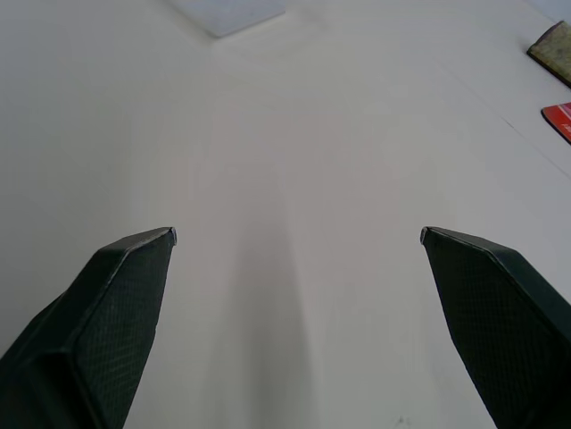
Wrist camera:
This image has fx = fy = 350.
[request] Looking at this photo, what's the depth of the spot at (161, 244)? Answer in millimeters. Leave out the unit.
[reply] 91
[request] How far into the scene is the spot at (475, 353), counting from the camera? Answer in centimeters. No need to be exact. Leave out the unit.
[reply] 7
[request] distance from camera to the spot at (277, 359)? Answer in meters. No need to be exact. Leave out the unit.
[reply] 0.15
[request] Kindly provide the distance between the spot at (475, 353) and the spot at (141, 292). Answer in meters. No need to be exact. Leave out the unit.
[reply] 0.07
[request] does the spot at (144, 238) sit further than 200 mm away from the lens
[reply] No
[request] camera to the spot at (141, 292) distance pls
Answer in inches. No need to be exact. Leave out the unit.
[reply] 3
